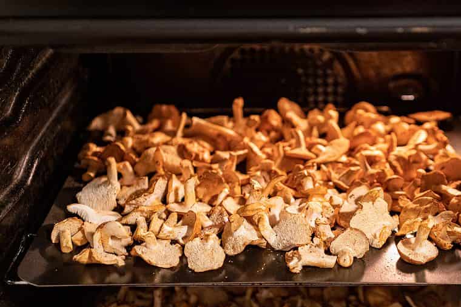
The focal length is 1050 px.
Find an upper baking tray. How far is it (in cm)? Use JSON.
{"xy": [270, 262], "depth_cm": 89.9}
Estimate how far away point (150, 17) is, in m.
0.732
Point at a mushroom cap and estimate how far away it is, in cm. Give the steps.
Pixel: (92, 213)
Opposite edges: (67, 208), (117, 218)
Size in the image = √((117 − 67)² + (218 − 208)²) = 51 px
Physical size ≈ 4.7 cm
Depth = focal length × physical size ÷ size in the image = 1050 × 4.7 ÷ 51 = 96.8 cm
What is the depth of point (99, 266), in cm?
89.5
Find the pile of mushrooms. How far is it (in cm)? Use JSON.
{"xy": [272, 187], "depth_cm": 97.4}
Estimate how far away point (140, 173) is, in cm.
101.4
